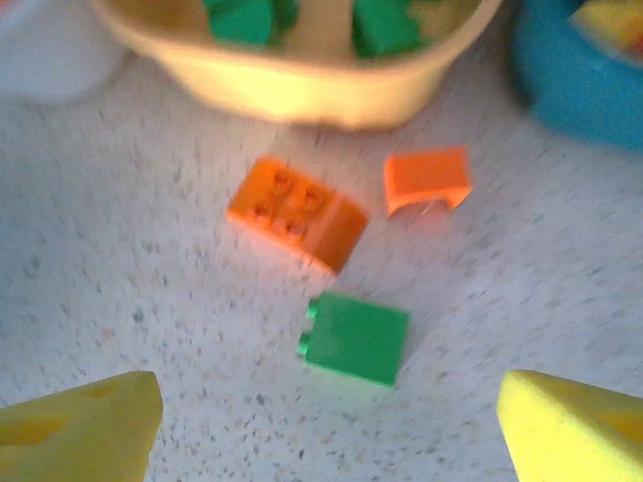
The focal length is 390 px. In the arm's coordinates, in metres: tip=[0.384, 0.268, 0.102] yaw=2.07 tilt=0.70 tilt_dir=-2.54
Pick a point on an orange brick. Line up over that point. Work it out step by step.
Orange brick: pixel (296, 213)
Where the gripper would land: (342, 369)
Error right in the picture ~ -0.019 m
Error up in the picture ~ 0.066 m
Picture right, in the arm's axes = (cos(yaw), sin(yaw)) = (cos(2.07), sin(2.07)) = (-0.479, 0.878)
Picture up, in the arm's axes = (-sin(yaw), cos(yaw)) = (-0.878, -0.479)
Move = error right * picture right + error up * picture up = -0.019 * (-0.479, 0.878) + 0.066 * (-0.878, -0.479) = (-0.049, -0.048) m
Target = tip + move = (0.384, 0.268) + (-0.049, -0.048) = (0.335, 0.220) m
Length of the move = sqrt((-0.049)**2 + (-0.048)**2) = 0.069 m
Lined up before moving (within 0.02 m)? 0.069 >= 0.02, so no
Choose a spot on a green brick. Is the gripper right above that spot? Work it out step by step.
Green brick: pixel (355, 339)
Where the gripper would land: (342, 369)
Error right in the picture ~ 0.005 m
Error up in the picture ~ 0.012 m
Picture right, in the arm's axes = (cos(yaw), sin(yaw)) = (cos(2.07), sin(2.07)) = (-0.479, 0.878)
Picture up, in the arm's axes = (-sin(yaw), cos(yaw)) = (-0.878, -0.479)
Move = error right * picture right + error up * picture up = 0.005 * (-0.479, 0.878) + 0.012 * (-0.878, -0.479) = (-0.013, -0.001) m
Target = tip + move = (0.384, 0.268) + (-0.013, -0.001) = (0.371, 0.267) m
Length of the move = sqrt((-0.013)**2 + (-0.001)**2) = 0.013 m
Lined up (within 0.02 m)? 0.013 < 0.02, so yes
